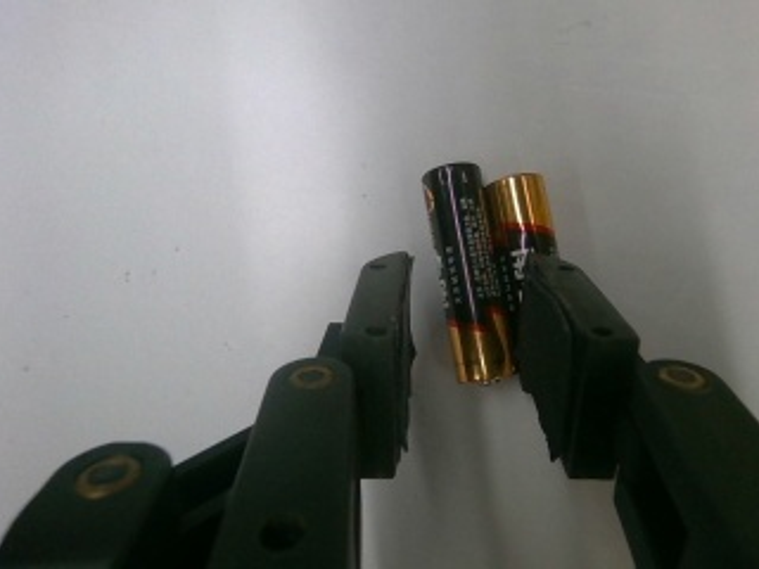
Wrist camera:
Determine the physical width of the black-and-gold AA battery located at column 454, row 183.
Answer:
1.1 cm
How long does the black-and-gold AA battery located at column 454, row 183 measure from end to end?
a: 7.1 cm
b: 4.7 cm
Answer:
b
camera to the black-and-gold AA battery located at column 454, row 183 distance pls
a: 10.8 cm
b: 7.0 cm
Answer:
a
